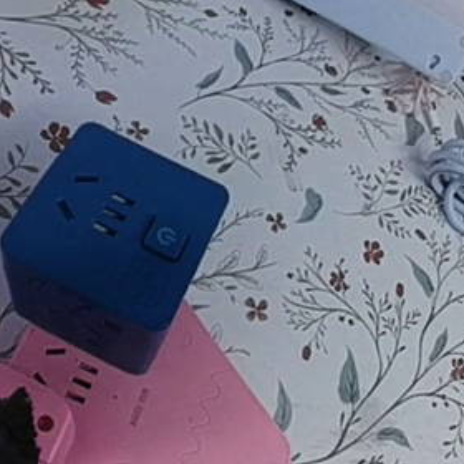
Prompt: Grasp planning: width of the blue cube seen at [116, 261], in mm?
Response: 58 mm.

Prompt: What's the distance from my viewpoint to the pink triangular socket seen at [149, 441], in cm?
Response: 18.8 cm.

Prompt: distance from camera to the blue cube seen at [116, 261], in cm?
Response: 16.7 cm.

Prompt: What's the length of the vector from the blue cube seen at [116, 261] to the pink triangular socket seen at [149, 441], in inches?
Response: 3.0 in.

